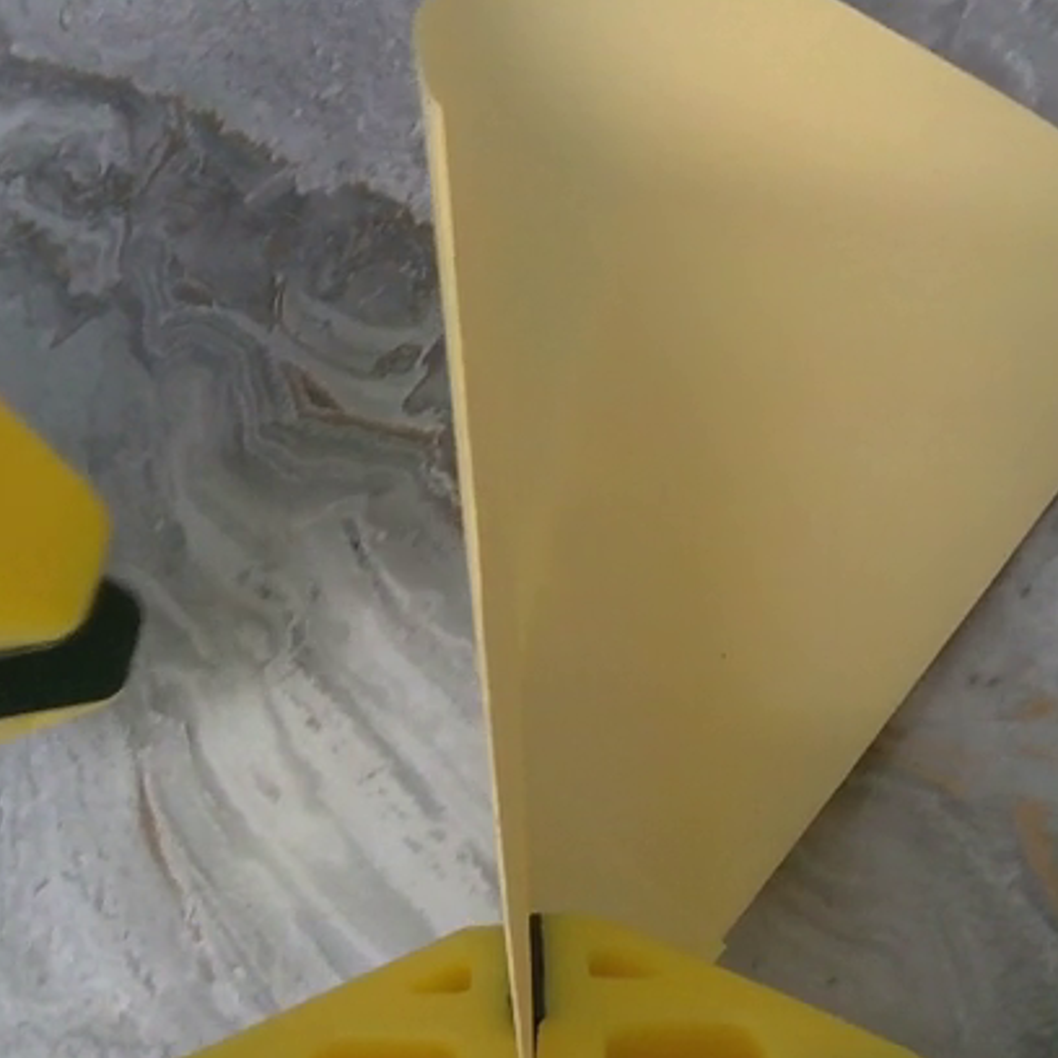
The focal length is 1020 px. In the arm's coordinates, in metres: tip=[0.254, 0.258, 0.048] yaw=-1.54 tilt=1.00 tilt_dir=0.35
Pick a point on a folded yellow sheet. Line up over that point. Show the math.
Folded yellow sheet: pixel (722, 486)
Spot straight below the gripper: (655, 1004)
Gap right in the image ≈ 0.017 m
Gap up in the image ≈ 0.066 m
Image right, in the arm's axes = (cos(yaw), sin(yaw)) = (cos(-1.54), sin(-1.54)) = (0.031, -1.000)
Image up, in the arm's axes = (-sin(yaw), cos(yaw)) = (1.000, 0.031)
Move = gap right × image right + gap up × image up = 0.017 × (0.031, -1.000) + 0.066 × (1.000, 0.031) = (0.067, -0.015) m
New position = tip + move = (0.254, 0.258) + (0.067, -0.015) = (0.321, 0.243) m
Length of the move = √(0.067² + (-0.015)²) = 0.069 m
Lined up before moving (within 0.02 m)? 0.069 ≥ 0.02, so no
